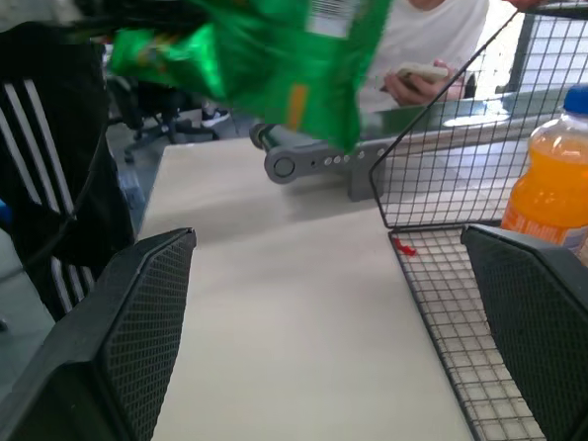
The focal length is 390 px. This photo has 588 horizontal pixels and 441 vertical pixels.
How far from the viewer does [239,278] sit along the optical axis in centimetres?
35.2

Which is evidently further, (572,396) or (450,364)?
(450,364)

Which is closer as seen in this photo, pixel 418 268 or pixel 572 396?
pixel 572 396

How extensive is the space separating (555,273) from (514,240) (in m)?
0.012

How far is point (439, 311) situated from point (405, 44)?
0.747 metres

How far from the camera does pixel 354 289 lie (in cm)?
33.3

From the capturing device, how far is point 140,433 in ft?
0.214

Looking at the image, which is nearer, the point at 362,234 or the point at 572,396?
the point at 572,396

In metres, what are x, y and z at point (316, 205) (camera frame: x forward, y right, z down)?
(0.452, 0.027, -0.018)

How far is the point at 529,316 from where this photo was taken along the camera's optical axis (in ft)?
0.241

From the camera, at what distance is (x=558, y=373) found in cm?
6.6

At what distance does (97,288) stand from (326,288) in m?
0.280

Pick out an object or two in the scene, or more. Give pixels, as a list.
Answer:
- bag [267, 49]

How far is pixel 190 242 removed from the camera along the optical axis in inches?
3.80

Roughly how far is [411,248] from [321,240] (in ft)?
0.287

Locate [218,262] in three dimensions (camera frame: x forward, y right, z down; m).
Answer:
(0.374, -0.072, 0.040)

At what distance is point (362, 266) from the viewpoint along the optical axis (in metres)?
0.358

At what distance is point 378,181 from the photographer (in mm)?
449
